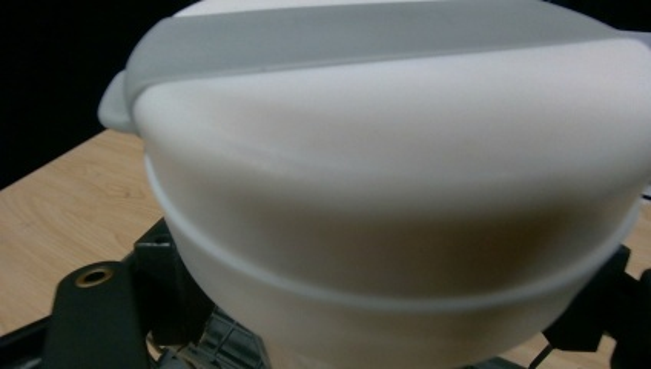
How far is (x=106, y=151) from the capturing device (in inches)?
16.93

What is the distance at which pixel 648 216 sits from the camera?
0.316 metres

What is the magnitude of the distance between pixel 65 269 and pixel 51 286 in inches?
0.67

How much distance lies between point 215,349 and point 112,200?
232 millimetres

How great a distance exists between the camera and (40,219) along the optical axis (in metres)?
0.341

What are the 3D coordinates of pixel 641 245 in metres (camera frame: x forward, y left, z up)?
(0.292, -0.279, -0.053)

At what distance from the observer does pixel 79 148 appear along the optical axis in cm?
43.6

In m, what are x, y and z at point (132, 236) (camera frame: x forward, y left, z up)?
(0.320, 0.184, -0.049)

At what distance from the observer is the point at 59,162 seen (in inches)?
16.28

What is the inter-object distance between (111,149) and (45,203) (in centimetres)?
10.2

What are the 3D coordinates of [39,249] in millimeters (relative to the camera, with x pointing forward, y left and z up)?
(310, 267, -60)

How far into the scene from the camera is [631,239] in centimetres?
29.6

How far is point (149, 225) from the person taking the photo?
329mm

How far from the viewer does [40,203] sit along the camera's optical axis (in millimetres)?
358

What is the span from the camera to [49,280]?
0.935 ft
